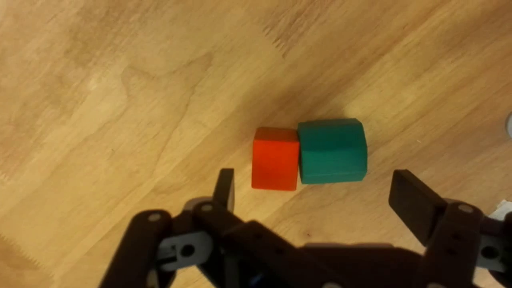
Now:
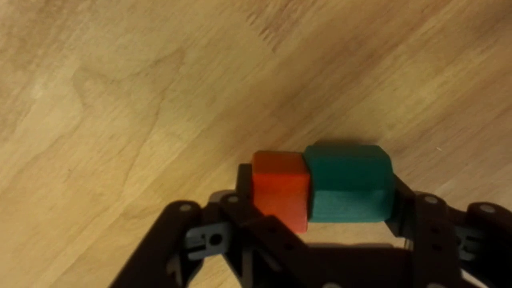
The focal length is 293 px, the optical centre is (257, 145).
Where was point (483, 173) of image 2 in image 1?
[456, 163]
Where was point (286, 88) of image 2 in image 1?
[293, 87]
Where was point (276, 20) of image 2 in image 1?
[286, 32]
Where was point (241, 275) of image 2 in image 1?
on the gripper
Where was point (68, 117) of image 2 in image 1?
[115, 106]
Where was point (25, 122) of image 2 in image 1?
[80, 109]
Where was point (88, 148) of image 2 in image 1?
[129, 132]
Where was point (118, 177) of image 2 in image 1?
[152, 157]
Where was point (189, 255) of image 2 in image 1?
on the gripper
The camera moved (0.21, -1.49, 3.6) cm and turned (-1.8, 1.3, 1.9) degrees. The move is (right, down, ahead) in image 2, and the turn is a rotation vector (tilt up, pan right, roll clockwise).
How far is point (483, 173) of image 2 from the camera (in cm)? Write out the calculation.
In image 1: (456, 163)
Lens distortion: small
Corrected for the turn = (456, 163) rotated by (1.8, -1.3, -1.9) degrees = (447, 147)
Disparity in x = 447 - 483 = -36 px
Pixels from centre = 447 - 257 = 190 px
Depth = (focal length * move right - pixels from centre * move ahead) / disparity = (293 * 0.21 - 190 * 3.6) / (-36) = (61.53 - 684) / (-36) = -622.47 / (-36) = 17.3 cm
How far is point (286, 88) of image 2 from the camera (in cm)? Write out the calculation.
In image 1: (293, 87)
Lens distortion: small
Corrected for the turn = (293, 87) rotated by (1.8, -1.3, -1.9) degrees = (284, 76)
Disparity in y = 76 - 88 = -12 px
Pixels from centre = 76 - 145 = -69 px
Depth = (focal length * move down - pixels from centre * move ahead) / disparity = (293 * (-1.49) - (-69) * 3.6) / (-12) = (-436.57 - (-248.4)) / (-12) = -188.17 / (-12) = 15.7 cm
